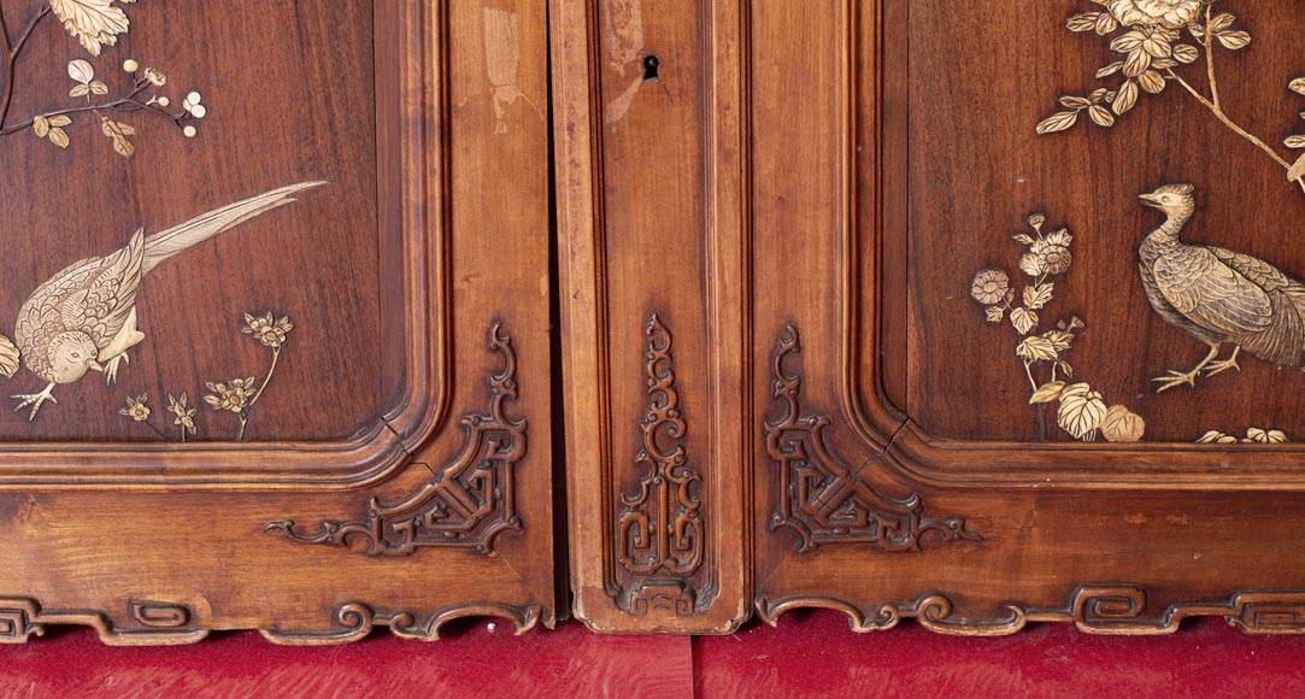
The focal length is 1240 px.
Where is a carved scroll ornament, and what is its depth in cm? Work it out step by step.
Location: (660, 497)
Edges: (660, 319), (660, 609)
Size in the image = 609 - 319 = 290 px
Real size ≈ 16.3 cm
Distance = focal length × real size / size in the image = 1240 × 16.3 / 290 = 69.7 cm
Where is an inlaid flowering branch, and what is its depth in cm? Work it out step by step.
Location: (1051, 342)
Edges: (1015, 238), (1095, 439)
Size in the image = √((1095 - 1015)² + (439 - 238)²) = 216 px
Real size ≈ 11.8 cm
Distance = focal length × real size / size in the image = 1240 × 11.8 / 216 = 67.7 cm
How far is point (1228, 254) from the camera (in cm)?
66.6
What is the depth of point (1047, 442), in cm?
68.8
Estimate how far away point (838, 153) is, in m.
0.663
